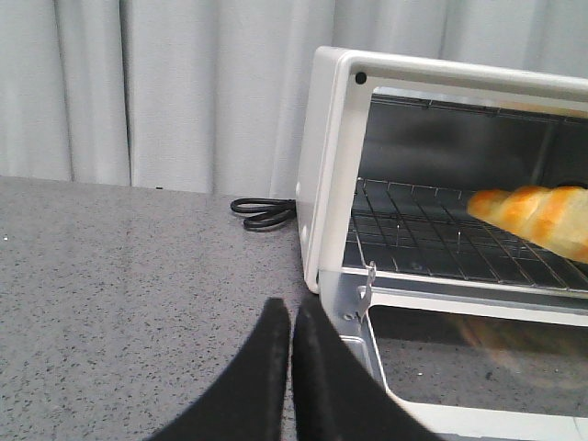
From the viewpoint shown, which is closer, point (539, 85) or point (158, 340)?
point (539, 85)

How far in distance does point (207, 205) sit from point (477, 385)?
379 mm

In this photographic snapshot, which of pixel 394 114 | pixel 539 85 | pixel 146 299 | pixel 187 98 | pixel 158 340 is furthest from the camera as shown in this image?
pixel 187 98

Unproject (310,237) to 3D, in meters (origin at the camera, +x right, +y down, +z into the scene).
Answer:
(0.012, 0.029, 0.344)

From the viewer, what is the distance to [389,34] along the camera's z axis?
561 millimetres

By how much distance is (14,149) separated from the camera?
58.5 cm

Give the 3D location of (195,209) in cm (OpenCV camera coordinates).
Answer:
(-12.3, 1.2, 55.8)

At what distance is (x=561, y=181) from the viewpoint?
541 mm

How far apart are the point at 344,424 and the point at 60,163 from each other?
2.050ft

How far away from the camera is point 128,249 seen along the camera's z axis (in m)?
0.443

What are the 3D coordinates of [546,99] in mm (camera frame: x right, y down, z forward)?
(171, -68, 309)

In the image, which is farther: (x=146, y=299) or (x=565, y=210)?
(x=146, y=299)

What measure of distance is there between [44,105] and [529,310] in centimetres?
57.3

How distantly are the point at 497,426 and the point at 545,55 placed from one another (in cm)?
51.1

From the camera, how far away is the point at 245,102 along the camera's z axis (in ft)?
1.926

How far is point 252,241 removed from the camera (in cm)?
49.2

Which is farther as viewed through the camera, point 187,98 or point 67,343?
point 187,98

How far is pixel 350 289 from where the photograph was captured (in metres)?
0.333

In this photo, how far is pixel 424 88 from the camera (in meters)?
0.303

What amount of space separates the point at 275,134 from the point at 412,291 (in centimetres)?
32.4

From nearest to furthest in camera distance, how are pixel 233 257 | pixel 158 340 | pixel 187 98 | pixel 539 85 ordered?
pixel 539 85
pixel 158 340
pixel 233 257
pixel 187 98

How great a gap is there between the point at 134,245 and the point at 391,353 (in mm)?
269

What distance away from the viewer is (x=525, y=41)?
0.564 meters
